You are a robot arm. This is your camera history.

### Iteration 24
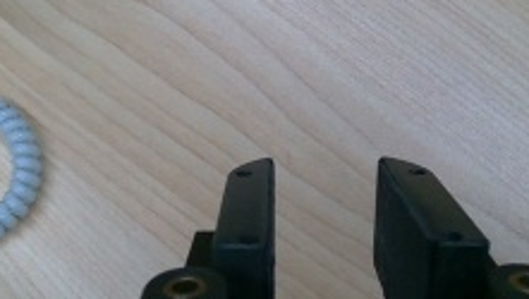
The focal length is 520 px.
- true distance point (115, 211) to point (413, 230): 11.7 cm

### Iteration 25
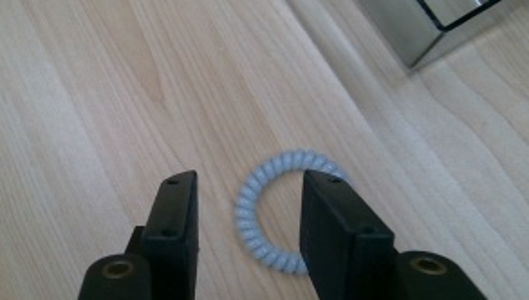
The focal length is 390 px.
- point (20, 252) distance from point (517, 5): 24.0 cm
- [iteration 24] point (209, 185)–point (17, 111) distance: 7.0 cm
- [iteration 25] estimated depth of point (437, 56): 18.3 cm

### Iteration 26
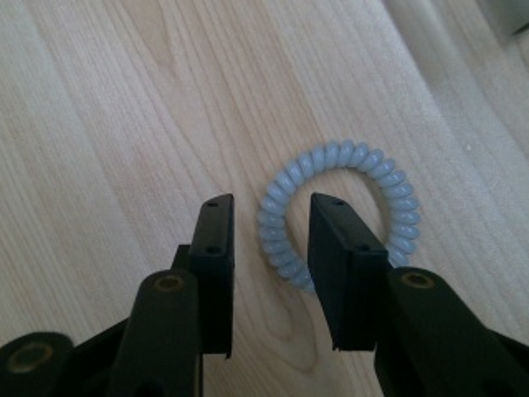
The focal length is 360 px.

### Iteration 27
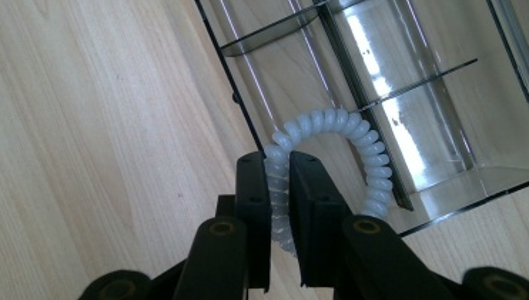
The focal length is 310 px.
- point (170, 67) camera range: 18.7 cm
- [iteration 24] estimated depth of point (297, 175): 17.3 cm
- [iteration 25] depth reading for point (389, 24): 17.2 cm
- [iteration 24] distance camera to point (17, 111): 17.9 cm
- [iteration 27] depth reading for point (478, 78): 18.9 cm
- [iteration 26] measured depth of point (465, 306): 6.3 cm
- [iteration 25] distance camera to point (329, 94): 18.3 cm
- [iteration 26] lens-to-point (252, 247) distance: 12.7 cm
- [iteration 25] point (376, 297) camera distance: 7.6 cm
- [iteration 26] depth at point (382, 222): 12.5 cm
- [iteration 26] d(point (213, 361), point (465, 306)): 9.3 cm
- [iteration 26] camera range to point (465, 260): 12.5 cm
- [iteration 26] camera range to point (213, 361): 12.8 cm
